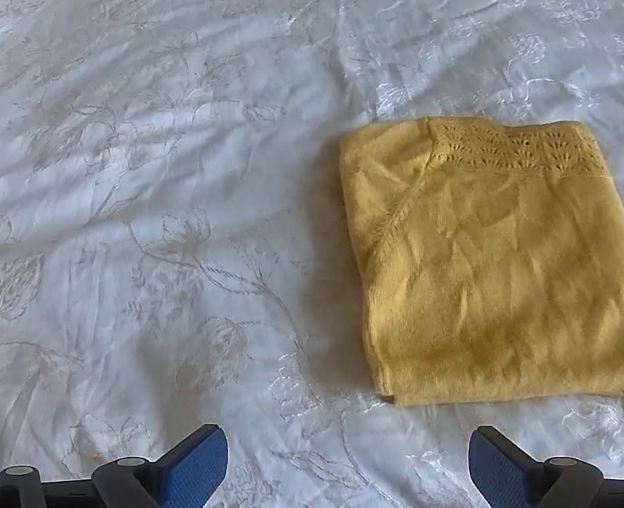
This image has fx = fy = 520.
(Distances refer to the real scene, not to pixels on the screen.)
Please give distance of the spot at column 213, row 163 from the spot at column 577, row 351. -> About 32.2 cm.
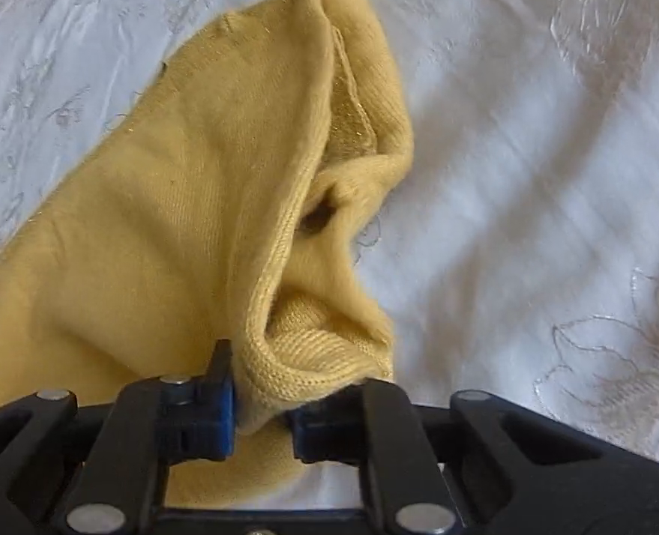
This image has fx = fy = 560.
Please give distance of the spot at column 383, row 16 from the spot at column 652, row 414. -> About 17.8 cm.
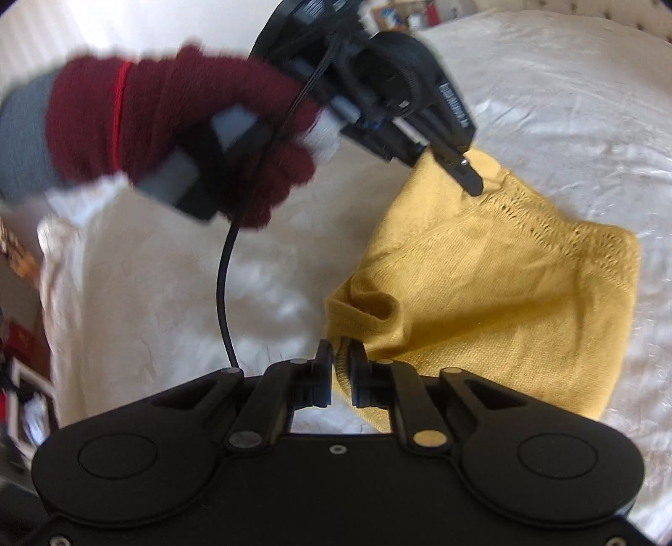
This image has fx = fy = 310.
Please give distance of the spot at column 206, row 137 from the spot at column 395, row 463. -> About 15.3 cm.
